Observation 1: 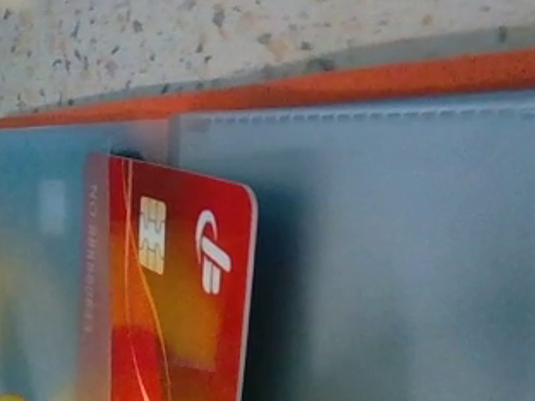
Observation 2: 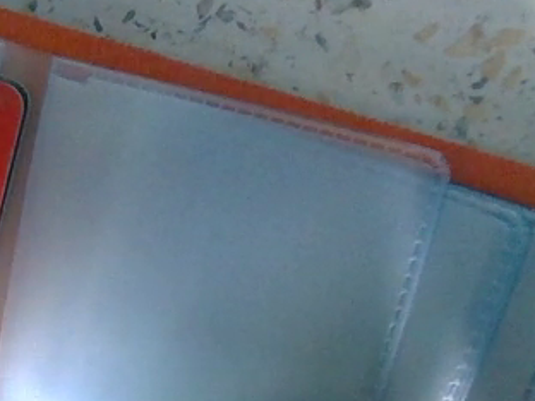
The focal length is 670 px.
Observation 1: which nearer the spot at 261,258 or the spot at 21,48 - The spot at 261,258.
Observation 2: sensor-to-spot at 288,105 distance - 0.089 m.
